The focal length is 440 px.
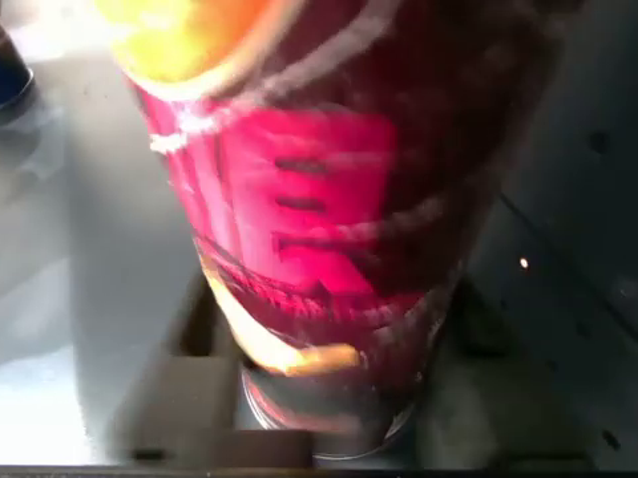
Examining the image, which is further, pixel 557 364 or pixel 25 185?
pixel 25 185

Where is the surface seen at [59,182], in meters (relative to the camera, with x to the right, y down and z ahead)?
(-0.151, -0.033, 0.242)

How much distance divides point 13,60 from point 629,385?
374 mm

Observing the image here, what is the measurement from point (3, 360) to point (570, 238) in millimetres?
217

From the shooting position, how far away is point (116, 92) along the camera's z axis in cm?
29.2

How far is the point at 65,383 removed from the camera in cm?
17.2

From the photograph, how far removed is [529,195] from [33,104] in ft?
1.043

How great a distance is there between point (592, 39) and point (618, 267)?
0.167ft

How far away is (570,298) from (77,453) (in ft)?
0.570

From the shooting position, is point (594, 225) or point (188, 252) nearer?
point (594, 225)

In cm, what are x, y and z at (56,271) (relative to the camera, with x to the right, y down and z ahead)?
(-12.8, 1.6, 20.4)

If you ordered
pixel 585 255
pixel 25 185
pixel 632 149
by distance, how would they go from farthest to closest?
pixel 25 185 → pixel 585 255 → pixel 632 149

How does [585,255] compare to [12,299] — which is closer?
[585,255]

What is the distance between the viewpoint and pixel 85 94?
29.2 centimetres

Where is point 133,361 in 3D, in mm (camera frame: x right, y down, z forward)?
(-77, 51, 176)

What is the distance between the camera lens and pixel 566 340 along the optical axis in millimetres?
129

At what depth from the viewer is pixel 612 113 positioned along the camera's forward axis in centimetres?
9.2

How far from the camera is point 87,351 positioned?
179mm

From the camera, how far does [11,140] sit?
0.880ft

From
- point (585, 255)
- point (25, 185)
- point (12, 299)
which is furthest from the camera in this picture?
point (25, 185)

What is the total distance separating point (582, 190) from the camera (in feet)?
0.349

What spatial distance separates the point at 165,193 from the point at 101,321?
77 mm

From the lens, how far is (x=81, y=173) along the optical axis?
0.806 feet
